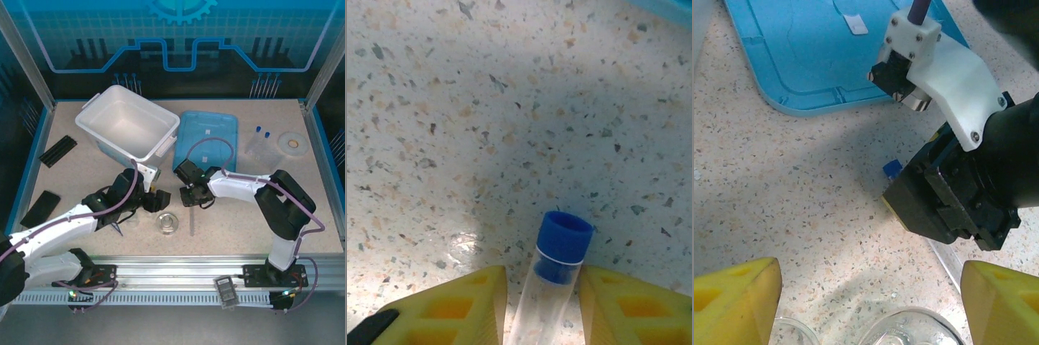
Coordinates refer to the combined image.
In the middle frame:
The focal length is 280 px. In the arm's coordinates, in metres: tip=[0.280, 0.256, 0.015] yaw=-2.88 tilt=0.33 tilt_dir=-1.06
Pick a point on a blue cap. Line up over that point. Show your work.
Blue cap: pixel (560, 248)
Going straight down, the gripper lands at: (542, 280)
Error right in the picture ≈ 0.006 m
Error up in the picture ≈ 0.014 m
Picture right, in the arm's axes = (cos(yaw), sin(yaw)) = (cos(-2.88), sin(-2.88)) = (-0.966, -0.259)
Picture up, in the arm's axes = (-sin(yaw), cos(yaw)) = (0.259, -0.966)
Move = error right × picture right + error up × picture up = 0.006 × (-0.966, -0.259) + 0.014 × (0.259, -0.966) = (-0.002, -0.015) m
Goal = tip + move = (0.280, 0.256) + (-0.002, -0.015) = (0.278, 0.241) m
Distance to move = √((-0.002)² + (-0.015)²) = 0.015 m
Lined up before moving (within 0.02 m)? 0.015 < 0.02, so yes
